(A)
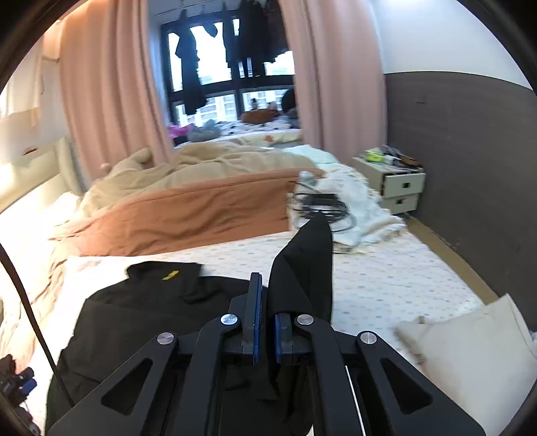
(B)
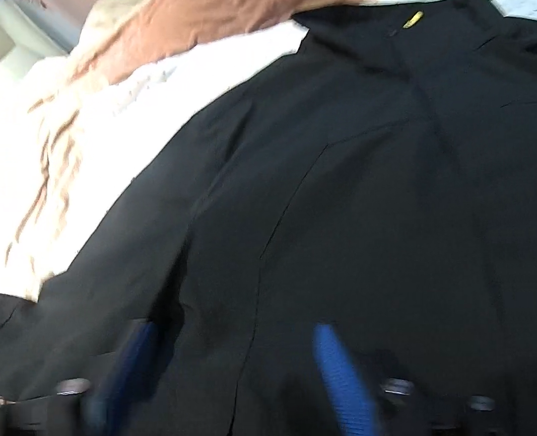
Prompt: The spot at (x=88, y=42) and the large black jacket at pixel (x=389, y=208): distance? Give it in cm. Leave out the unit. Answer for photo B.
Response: 78.9

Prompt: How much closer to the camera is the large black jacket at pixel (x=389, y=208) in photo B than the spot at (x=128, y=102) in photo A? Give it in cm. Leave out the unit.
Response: 84.3

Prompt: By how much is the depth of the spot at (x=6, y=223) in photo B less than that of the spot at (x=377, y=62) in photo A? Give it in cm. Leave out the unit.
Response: 72.1

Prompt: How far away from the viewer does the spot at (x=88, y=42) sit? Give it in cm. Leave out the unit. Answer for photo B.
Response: 61.6

